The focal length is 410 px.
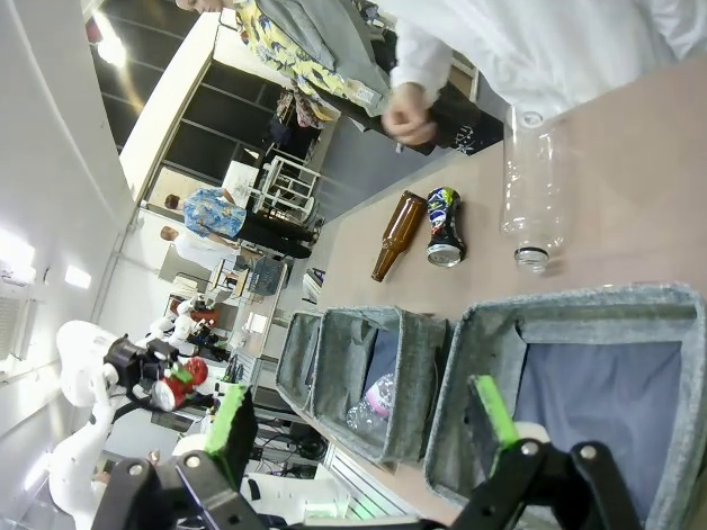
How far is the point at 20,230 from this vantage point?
2133 millimetres

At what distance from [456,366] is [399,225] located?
0.407 m

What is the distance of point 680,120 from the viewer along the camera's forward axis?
32.2 cm

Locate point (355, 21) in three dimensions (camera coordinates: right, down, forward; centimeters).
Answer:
(0.6, -77.8, 113.7)

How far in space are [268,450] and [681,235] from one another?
7.799ft

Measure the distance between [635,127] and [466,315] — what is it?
1.023 feet

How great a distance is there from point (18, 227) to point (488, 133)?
2892 millimetres

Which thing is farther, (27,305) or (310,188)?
(310,188)

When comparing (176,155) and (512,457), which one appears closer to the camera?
(512,457)

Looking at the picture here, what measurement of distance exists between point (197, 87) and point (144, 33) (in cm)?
117.5

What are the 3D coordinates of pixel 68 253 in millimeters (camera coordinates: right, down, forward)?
(-2697, -119, 3172)

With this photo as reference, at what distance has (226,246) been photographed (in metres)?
4.255

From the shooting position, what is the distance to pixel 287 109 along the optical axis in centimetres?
510.0

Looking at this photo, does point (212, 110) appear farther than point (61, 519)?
Yes

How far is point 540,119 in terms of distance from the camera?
50.4cm

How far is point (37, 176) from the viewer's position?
2161mm

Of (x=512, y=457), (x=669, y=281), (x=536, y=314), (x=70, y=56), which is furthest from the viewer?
(x=70, y=56)

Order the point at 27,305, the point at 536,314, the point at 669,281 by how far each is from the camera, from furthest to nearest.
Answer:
1. the point at 27,305
2. the point at 536,314
3. the point at 669,281

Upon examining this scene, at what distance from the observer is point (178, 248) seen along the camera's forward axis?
451.2 cm

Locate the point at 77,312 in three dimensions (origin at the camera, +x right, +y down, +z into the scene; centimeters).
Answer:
(-310.2, 51.6, 379.4)

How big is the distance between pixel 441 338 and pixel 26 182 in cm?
280.8

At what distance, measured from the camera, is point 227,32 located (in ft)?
16.172

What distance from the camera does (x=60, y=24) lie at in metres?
1.637
